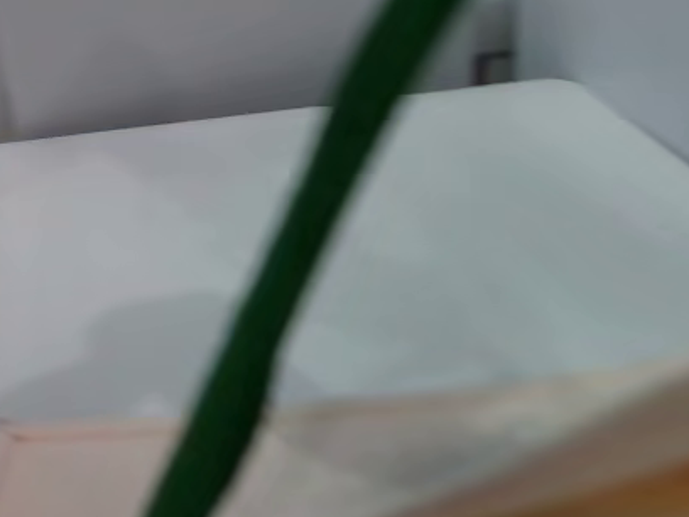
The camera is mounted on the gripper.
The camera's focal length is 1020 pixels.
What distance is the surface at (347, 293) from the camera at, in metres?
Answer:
0.548 m
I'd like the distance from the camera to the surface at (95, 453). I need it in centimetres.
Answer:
44.4 cm
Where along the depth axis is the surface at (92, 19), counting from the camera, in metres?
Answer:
0.786 m
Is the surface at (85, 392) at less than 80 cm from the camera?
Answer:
yes
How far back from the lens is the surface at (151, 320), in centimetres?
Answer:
52.5 cm
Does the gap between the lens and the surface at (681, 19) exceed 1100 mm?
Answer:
no
